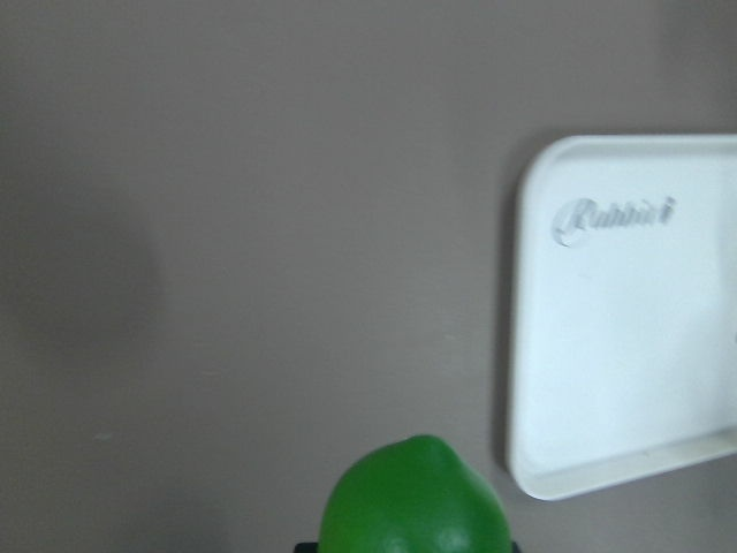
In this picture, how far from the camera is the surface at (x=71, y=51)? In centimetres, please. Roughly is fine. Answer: The surface at (x=71, y=51) sits about 20 centimetres away.
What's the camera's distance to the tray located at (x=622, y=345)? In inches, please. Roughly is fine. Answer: Its depth is about 13 inches.
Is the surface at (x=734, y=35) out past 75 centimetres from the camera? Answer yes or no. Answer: no
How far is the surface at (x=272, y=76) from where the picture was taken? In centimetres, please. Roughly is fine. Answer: 23 centimetres from the camera.
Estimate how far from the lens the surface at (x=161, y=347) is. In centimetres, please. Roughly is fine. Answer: It's about 24 centimetres away.
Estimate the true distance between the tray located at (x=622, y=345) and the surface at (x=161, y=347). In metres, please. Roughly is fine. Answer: approx 0.27 metres
